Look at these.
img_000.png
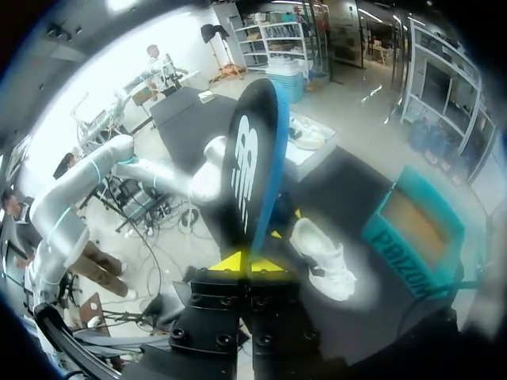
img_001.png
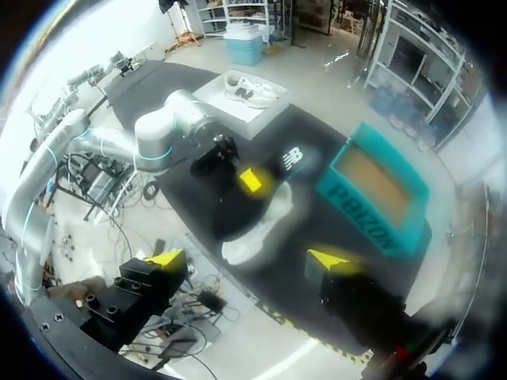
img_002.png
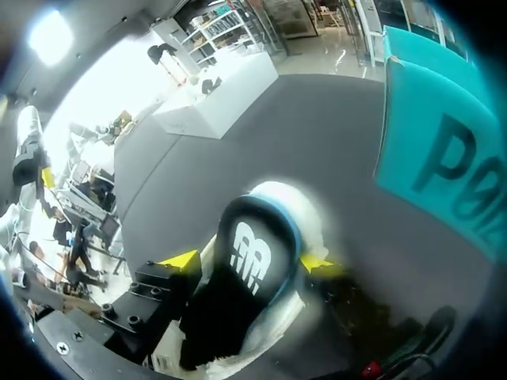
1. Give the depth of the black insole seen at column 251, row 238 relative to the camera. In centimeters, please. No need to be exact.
11cm
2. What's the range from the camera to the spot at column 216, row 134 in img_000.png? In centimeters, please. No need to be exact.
101cm
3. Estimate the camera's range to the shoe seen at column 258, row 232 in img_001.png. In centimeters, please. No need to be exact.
45cm
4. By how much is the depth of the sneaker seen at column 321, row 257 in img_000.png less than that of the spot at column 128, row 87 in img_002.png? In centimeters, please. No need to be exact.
236cm
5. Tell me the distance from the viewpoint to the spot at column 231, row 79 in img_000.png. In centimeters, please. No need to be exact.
395cm
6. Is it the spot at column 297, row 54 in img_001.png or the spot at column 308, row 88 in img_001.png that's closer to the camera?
the spot at column 308, row 88 in img_001.png
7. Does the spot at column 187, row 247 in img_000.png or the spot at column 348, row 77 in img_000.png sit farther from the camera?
the spot at column 348, row 77 in img_000.png
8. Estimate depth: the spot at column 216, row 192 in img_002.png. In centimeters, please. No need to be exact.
28cm
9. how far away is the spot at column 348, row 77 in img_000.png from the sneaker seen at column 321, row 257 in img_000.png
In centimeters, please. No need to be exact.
444cm
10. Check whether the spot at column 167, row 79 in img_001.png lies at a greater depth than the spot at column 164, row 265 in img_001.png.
yes
